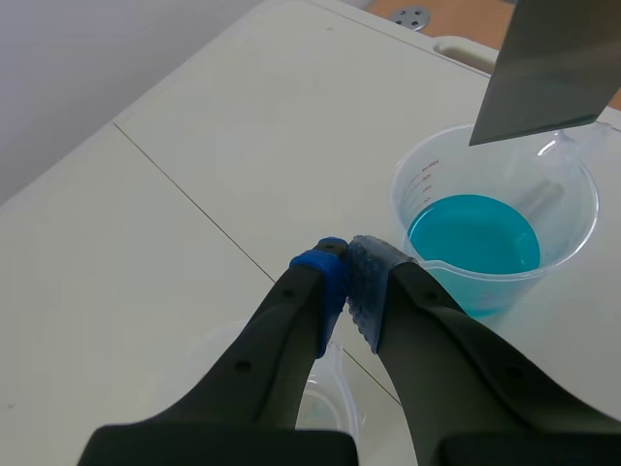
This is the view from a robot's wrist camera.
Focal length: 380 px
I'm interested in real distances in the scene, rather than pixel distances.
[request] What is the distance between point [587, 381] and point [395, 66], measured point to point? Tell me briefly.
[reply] Around 30.6 cm.
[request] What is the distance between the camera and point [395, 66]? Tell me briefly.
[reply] Point [395, 66] sits about 37.3 cm away.
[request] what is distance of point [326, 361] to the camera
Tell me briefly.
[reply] It's 25.3 cm away.
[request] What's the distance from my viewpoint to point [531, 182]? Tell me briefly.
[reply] Its depth is about 22.3 cm.
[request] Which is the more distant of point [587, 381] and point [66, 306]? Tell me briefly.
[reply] The farther one is point [66, 306].
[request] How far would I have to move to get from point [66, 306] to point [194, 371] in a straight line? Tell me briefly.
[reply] About 14.1 cm.
